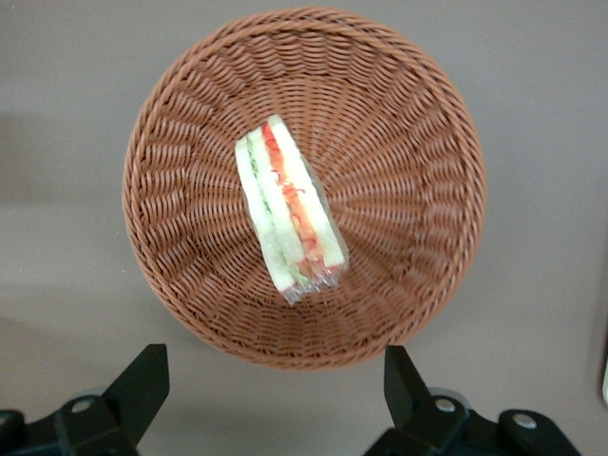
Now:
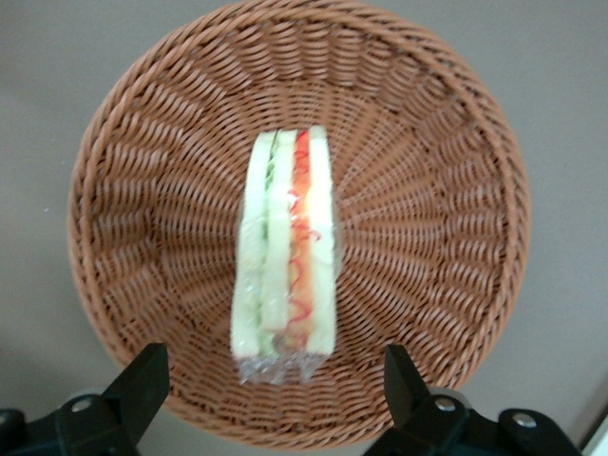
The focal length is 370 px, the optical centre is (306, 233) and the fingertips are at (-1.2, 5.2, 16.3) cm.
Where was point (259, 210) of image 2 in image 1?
[257, 193]
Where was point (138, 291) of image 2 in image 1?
[209, 295]
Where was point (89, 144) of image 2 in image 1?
[128, 208]
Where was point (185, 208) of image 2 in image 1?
[213, 222]
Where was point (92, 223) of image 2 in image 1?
[156, 260]
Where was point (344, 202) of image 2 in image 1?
[334, 167]
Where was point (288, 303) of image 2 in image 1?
[300, 242]
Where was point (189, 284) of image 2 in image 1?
[242, 275]
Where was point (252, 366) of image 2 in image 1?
[293, 293]
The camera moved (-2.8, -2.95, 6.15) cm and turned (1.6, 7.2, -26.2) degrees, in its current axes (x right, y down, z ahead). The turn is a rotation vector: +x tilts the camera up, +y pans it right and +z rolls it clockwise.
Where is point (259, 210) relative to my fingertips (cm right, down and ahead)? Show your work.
Match in image 1: (257, 193)
Lens distortion: small
Corrected for the turn = (257, 193) rotated by (-1.6, -7.2, 26.2) degrees = (232, 174)
Disparity in y = 174 - 210 = -36 px
Pixels from centre = 174 - 233 = -59 px
Depth = (focal length * move down - pixels from centre * move ahead) / disparity = (370 * (-2.95) - (-59) * 6.15) / (-36) = (-1091.5 - (-362.85)) / (-36) = -728.65 / (-36) = 20.2 cm
Right of the camera = (x - centre x) * depth / focal length = (259 - 306) * 20.2 / 370 = -2.6 cm
Down from the camera = (y - centre y) * depth / focal length = (210 - 233) * 20.2 / 370 = -1.3 cm
Offset = (right, down, depth) - fingertips = (-2.6, -1.3, 20.2) - (-1.2, 5.2, 16.3) = (-1.4, -6.5, 3.9) cm
Between the fingers? no
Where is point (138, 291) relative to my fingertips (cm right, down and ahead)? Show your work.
Match in image 1: (209, 295)
Lens distortion: small
Corrected for the turn = (209, 295) rotated by (-1.6, -7.2, 26.2) degrees = (137, 246)
Disparity in y = 246 - 291 = -45 px
Pixels from centre = 246 - 233 = 13 px
Depth = (focal length * move down - pixels from centre * move ahead) / disparity = (370 * (-2.95) - 13 * 6.15) / (-45) = (-1091.5 - 79.95) / (-45) = -1171.45 / (-45) = 26.0 cm
Right of the camera = (x - centre x) * depth / focal length = (138 - 306) * 26.0 / 370 = -11.8 cm
Down from the camera = (y - centre y) * depth / focal length = (291 - 233) * 26.0 / 370 = 4.1 cm
Offset = (right, down, depth) - fingertips = (-11.8, 4.1, 26.0) - (-1.2, 5.2, 16.3) = (-10.6, -1.1, 9.7) cm
Between the fingers? no
